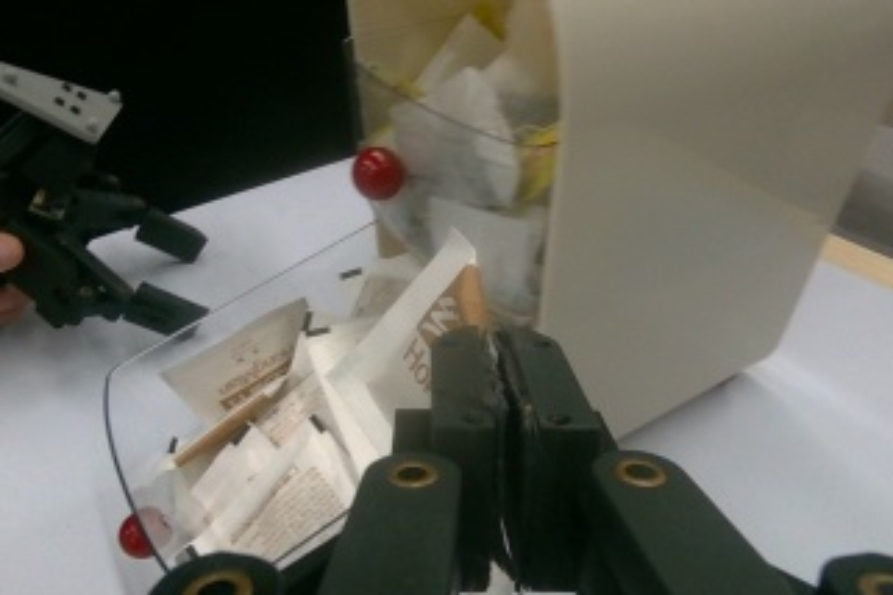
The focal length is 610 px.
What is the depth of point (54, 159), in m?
0.295
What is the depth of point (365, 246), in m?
0.278
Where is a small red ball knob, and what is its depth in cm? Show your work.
Position in the image: (379, 170)
Edge pixels: (354, 173), (404, 173)
Size in the image = 404 - 354 = 50 px
Actual size ≈ 1.6 cm
Distance = focal length × actual size / size in the image = 610 × 1.6 / 50 = 19.5 cm
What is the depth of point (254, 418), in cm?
23.9
